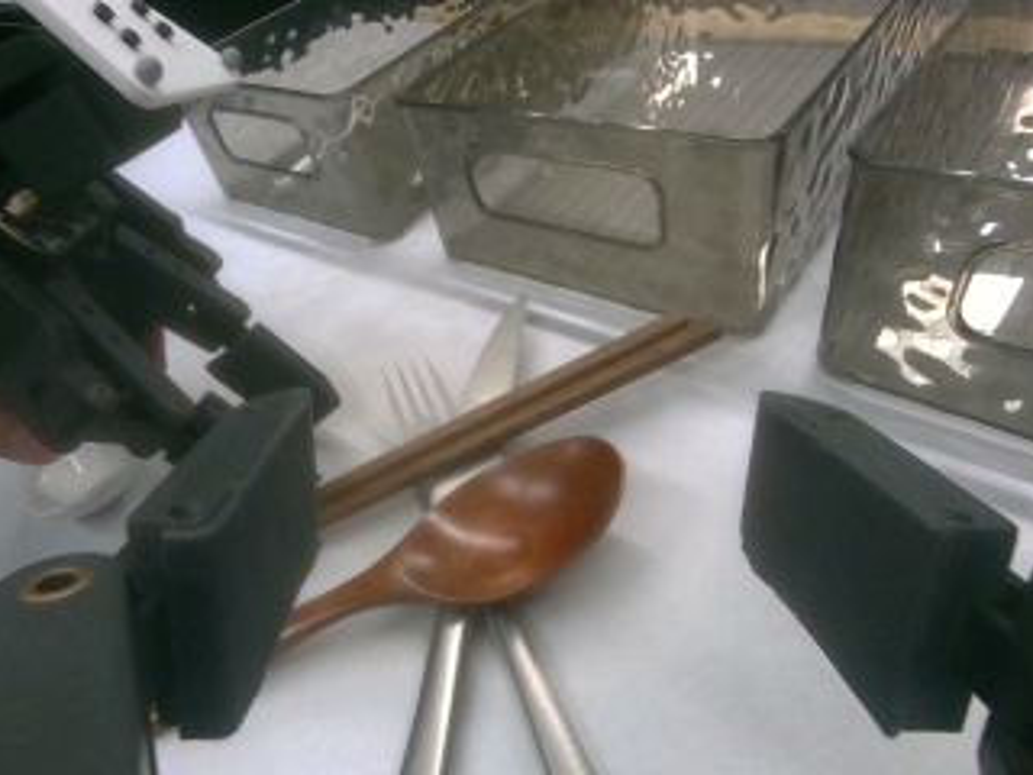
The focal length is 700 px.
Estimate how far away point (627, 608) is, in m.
0.190
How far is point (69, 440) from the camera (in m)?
0.166
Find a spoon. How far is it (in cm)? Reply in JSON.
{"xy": [521, 518], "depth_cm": 18.4}
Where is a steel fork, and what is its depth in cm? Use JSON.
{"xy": [424, 408], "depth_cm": 26.3}
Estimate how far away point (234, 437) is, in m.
0.083
